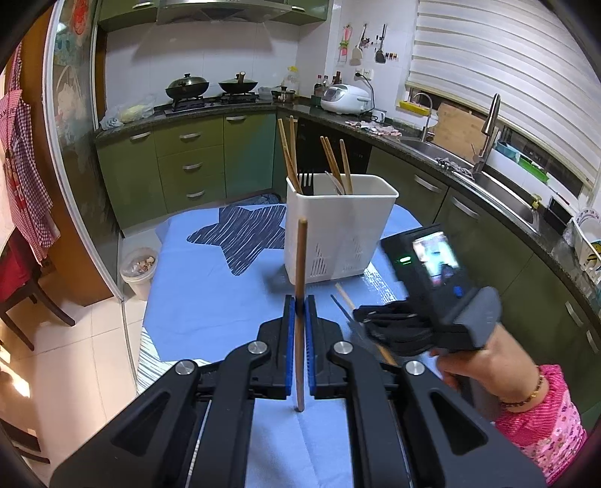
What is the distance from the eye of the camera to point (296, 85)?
1808 mm

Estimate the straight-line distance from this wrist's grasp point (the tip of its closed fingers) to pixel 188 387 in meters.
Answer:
0.082

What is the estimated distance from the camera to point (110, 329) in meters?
0.863

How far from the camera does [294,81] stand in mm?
1777

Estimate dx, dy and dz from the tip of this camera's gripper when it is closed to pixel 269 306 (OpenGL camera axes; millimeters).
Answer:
(-40, -51, -189)

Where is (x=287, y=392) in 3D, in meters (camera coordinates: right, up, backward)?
(-0.004, -0.049, -0.066)

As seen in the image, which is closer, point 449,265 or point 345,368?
point 345,368

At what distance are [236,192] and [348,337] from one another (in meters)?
1.653

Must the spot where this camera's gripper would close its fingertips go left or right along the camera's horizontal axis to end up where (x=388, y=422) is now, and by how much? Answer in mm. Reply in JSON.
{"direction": "right", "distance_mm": 24}

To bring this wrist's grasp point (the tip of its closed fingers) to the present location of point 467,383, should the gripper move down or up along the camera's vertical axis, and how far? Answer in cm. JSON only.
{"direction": "down", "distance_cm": 8.6}

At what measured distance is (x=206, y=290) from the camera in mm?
328

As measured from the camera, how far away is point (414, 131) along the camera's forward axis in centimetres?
118.5

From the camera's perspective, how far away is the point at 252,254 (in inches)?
15.57

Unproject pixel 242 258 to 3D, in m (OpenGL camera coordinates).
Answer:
(-0.096, -0.020, -0.386)

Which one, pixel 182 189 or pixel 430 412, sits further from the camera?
pixel 182 189

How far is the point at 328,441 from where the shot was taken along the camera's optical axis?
0.184m

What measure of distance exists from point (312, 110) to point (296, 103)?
13.85 inches

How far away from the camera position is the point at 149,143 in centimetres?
110.2

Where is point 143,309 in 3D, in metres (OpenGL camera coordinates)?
(-0.837, -0.344, -1.015)

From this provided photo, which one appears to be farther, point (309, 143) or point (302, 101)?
point (302, 101)

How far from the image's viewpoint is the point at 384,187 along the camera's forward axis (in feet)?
1.015

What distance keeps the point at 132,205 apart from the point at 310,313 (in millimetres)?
1676

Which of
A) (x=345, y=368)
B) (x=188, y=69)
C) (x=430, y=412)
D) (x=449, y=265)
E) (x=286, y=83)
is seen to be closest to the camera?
(x=430, y=412)

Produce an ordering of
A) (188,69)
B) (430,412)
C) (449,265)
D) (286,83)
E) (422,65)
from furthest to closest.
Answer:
(286,83), (188,69), (422,65), (449,265), (430,412)

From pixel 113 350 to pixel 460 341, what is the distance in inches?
51.55

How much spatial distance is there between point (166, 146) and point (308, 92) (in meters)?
1.311

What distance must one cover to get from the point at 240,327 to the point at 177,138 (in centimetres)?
138.5
